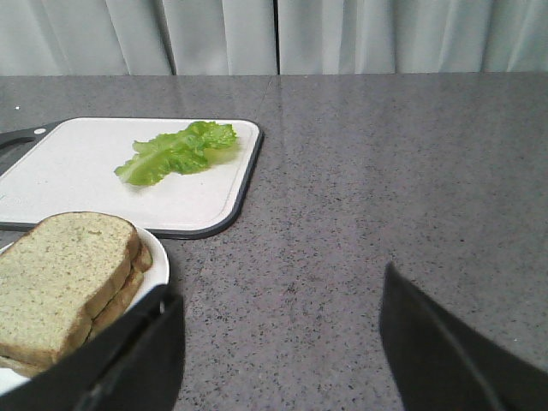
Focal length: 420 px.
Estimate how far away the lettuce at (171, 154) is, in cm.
49.9
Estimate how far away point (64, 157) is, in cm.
55.2
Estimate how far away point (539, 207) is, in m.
0.426
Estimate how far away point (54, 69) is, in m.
0.807
